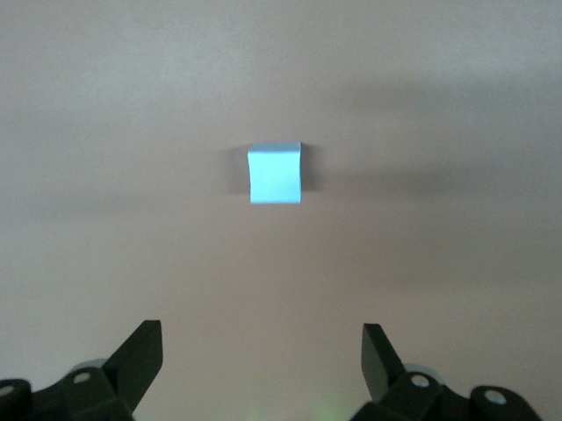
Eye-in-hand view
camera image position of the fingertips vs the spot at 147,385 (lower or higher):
higher
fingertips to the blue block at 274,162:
255 mm
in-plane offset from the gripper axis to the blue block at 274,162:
1 mm left, then 101 mm up
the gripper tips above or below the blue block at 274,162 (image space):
below
